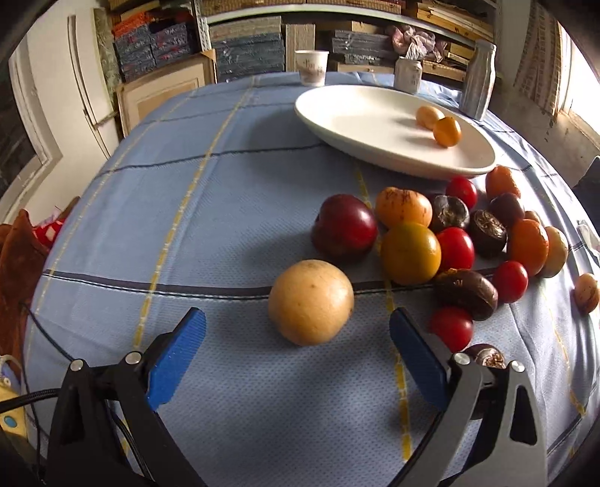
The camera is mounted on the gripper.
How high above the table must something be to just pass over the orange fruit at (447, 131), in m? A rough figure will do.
0.05
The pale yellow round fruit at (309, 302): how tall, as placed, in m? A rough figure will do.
0.03
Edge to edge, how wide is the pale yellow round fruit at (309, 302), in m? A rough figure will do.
0.04
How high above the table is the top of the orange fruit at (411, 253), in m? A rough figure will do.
0.03
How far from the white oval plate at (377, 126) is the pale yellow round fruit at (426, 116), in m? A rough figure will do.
0.08
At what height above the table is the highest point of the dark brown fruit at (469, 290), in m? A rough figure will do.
0.04
